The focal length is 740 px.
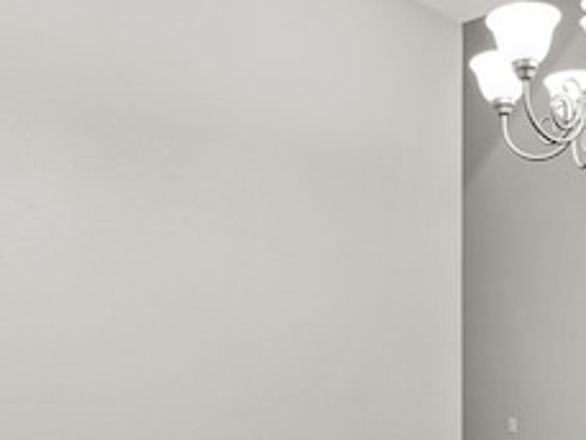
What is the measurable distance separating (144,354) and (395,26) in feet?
6.23

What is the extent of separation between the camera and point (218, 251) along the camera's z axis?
2942mm

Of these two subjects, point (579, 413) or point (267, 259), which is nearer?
point (267, 259)

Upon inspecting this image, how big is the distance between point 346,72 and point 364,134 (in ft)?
0.88

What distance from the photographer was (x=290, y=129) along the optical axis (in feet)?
10.5

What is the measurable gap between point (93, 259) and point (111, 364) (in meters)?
0.35

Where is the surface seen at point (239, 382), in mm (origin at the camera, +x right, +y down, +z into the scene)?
(-192, 634, 2932)

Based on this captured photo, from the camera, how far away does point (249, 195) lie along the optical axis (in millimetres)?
3049

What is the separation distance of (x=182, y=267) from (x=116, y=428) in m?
0.61

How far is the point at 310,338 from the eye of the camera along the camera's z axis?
3156mm

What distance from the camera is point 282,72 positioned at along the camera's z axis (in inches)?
126

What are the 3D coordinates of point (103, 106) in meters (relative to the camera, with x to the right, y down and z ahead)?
(-0.58, -0.35, 2.75)

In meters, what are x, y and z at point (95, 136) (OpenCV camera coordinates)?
(-0.61, -0.25, 2.72)

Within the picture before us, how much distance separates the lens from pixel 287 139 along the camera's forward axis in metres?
3.19

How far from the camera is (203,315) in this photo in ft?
9.44

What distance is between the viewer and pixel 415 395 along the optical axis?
3.47 m

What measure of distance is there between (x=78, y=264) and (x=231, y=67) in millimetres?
958

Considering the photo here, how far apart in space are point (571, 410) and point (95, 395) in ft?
12.7

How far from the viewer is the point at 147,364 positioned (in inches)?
108
